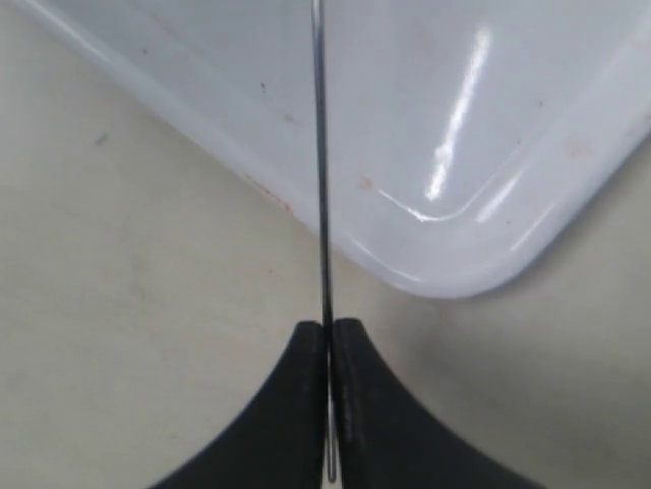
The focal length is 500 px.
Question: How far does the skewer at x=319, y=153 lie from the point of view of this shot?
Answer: The z-distance from the camera to the skewer at x=319, y=153 is 139mm.

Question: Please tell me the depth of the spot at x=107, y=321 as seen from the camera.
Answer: In camera coordinates, the spot at x=107, y=321 has a depth of 155mm.

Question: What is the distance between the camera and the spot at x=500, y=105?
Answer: The spot at x=500, y=105 sits 135mm from the camera.

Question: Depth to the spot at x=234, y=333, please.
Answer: The spot at x=234, y=333 has a depth from the camera of 153mm.

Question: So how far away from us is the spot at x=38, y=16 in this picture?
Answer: Relative to the camera, the spot at x=38, y=16 sits at a depth of 133mm.

